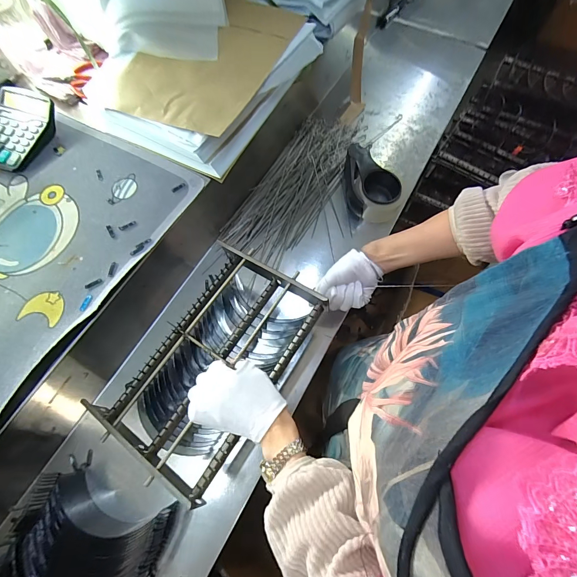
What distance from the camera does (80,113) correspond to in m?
0.60

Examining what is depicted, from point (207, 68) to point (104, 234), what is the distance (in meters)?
0.34

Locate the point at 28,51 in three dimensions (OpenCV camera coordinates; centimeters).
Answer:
(-50.1, -45.8, 61.8)

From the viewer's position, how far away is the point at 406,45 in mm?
1069

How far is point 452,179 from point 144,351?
0.86 meters

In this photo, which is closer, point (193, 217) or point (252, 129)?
point (252, 129)

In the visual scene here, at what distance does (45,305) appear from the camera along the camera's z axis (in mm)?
445

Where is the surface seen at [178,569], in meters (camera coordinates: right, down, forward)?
(-0.157, 0.401, 0.456)

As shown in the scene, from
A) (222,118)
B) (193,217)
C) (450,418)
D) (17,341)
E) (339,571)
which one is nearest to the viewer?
(450,418)

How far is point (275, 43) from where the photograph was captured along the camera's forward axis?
599 millimetres

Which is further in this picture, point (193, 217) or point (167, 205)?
point (193, 217)

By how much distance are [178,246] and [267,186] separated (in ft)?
0.74

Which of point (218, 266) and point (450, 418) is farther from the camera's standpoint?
point (218, 266)

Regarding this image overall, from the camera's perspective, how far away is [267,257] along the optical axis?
636mm

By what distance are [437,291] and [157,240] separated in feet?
3.52

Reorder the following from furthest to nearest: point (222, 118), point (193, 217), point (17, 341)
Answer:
point (193, 217) → point (222, 118) → point (17, 341)

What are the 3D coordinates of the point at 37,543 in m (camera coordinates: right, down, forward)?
(-0.322, 0.327, 0.410)

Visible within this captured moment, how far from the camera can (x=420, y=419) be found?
176 mm

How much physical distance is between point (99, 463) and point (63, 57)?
2.437ft

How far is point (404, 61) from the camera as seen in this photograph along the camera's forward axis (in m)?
1.14

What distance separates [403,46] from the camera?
1062mm

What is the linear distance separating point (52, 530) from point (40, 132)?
23.70 inches

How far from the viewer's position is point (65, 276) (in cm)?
46.2
